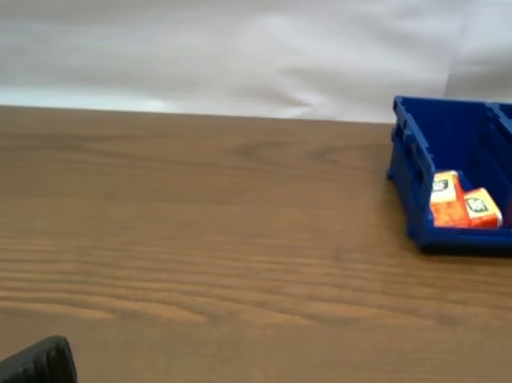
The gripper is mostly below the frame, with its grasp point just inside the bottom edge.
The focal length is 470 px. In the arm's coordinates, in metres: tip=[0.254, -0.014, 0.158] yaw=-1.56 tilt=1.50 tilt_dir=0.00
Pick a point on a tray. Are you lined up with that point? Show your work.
Tray: pixel (475, 240)
Where the gripper would land if lowered straight down: below the image
Offset right in the image ≈ 0.142 m
Offset up in the image ≈ 0.249 m
Image right, in the arm's axes = (cos(yaw), sin(yaw)) = (cos(-1.56), sin(-1.56)) = (0.011, -1.000)
Image up, in the arm's axes = (-sin(yaw), cos(yaw)) = (1.000, 0.011)
Move = offset right · image right + offset up · image up = 0.142 · (0.011, -1.000) + 0.249 · (1.000, 0.011) = (0.251, -0.139) m
Goal = tip + move = (0.254, -0.014) + (0.251, -0.139) = (0.505, -0.153) m
Length of the move = √(0.251² + (-0.139)²) = 0.287 m
Lined up (within 0.02 m)? 0.287 ≥ 0.02, so no
